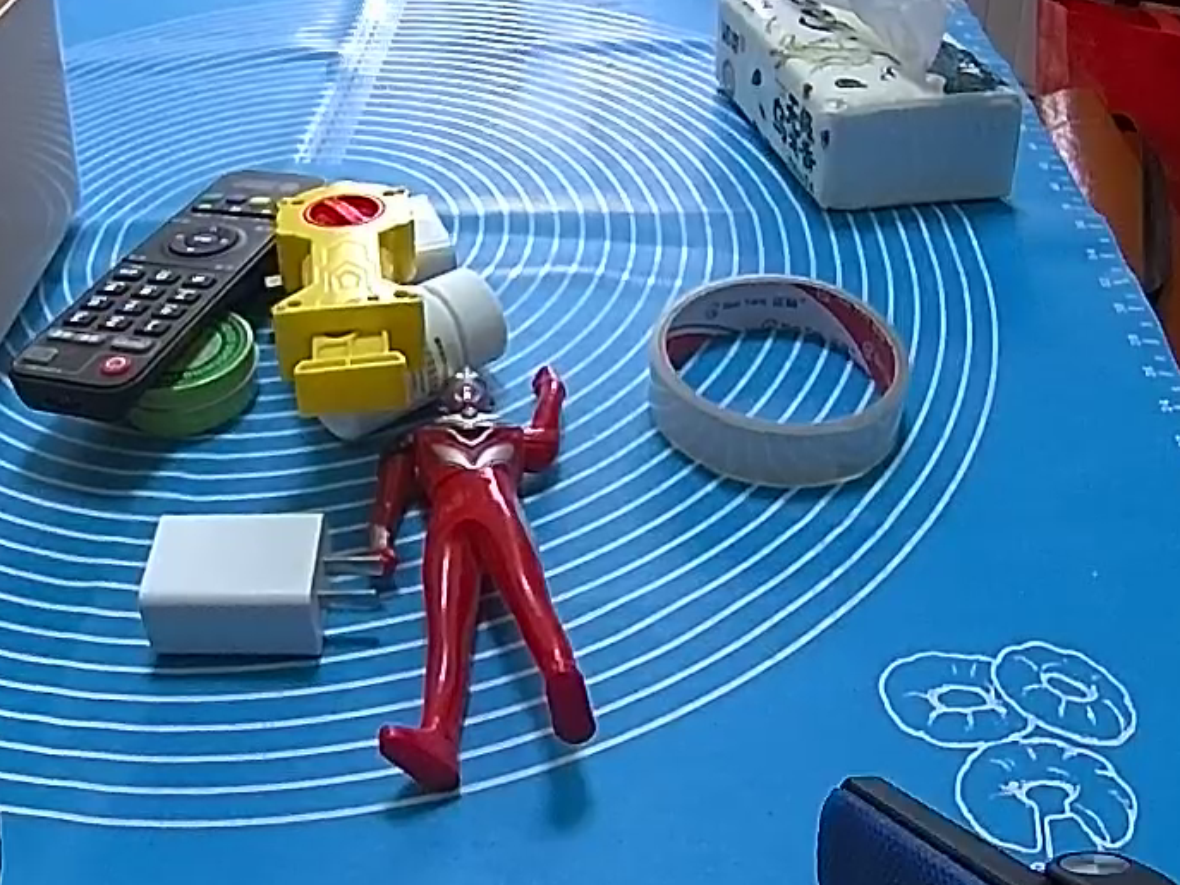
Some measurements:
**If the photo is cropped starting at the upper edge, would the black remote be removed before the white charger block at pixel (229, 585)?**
yes

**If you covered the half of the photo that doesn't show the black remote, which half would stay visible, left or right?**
left

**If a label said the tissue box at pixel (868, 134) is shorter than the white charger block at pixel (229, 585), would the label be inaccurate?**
yes

